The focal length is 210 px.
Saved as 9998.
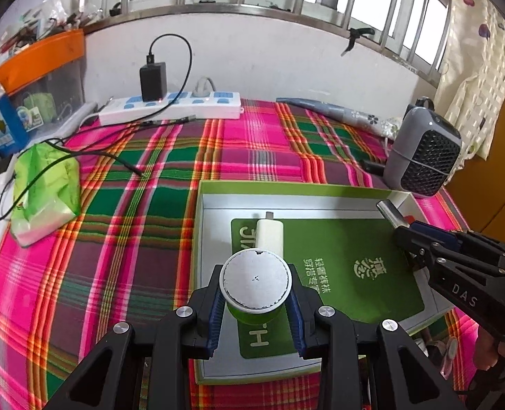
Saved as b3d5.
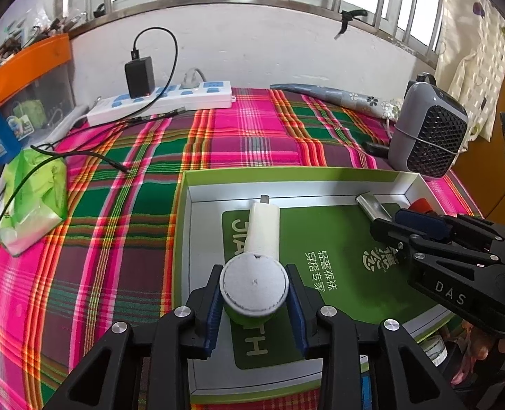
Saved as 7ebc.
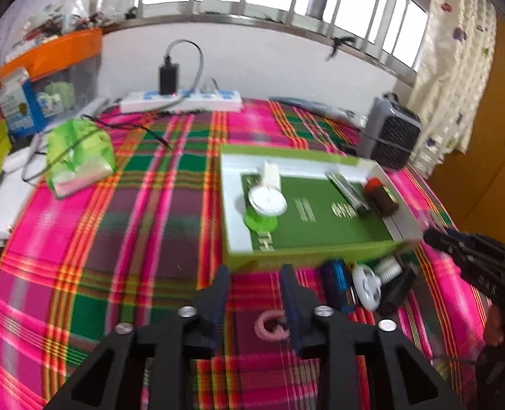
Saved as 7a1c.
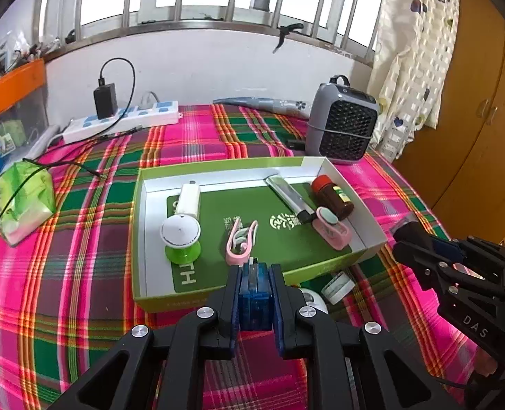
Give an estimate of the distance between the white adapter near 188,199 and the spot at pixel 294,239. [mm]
Around 114 mm.
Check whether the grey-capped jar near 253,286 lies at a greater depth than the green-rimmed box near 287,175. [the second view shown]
no
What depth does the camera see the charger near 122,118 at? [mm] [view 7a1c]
It's about 327 mm away.
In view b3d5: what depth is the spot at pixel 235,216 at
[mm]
168 mm.
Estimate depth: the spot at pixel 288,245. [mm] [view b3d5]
I'd estimate 154 mm.
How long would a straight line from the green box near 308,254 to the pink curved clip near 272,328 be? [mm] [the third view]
Roughly 66 mm.
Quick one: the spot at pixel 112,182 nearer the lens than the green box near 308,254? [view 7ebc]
no
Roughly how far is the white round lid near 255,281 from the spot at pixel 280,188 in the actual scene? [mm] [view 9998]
105 mm
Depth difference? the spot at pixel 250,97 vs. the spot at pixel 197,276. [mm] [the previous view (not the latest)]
It's 425 mm farther away.
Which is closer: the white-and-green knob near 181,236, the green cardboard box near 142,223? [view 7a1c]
Closer: the white-and-green knob
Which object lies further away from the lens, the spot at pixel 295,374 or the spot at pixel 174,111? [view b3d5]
The spot at pixel 174,111, by depth.
